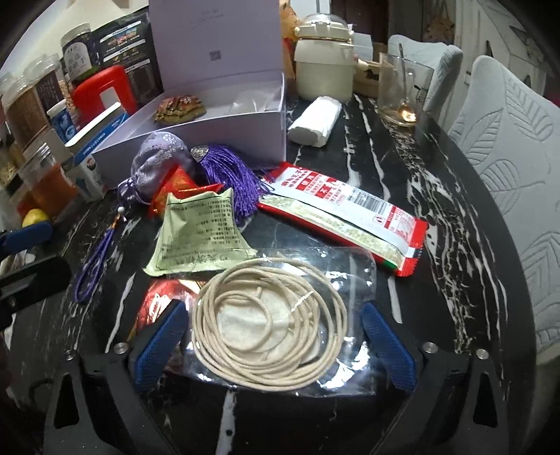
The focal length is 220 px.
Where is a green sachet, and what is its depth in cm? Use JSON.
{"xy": [199, 238], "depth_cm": 12.9}
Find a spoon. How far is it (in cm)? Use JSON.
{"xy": [406, 111], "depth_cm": 23.7}
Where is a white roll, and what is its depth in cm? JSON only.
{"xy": [315, 120], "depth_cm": 21.5}
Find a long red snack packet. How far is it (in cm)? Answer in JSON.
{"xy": [343, 217], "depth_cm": 14.3}
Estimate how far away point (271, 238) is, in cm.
14.9
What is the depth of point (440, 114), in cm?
33.6
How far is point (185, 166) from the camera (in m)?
0.169
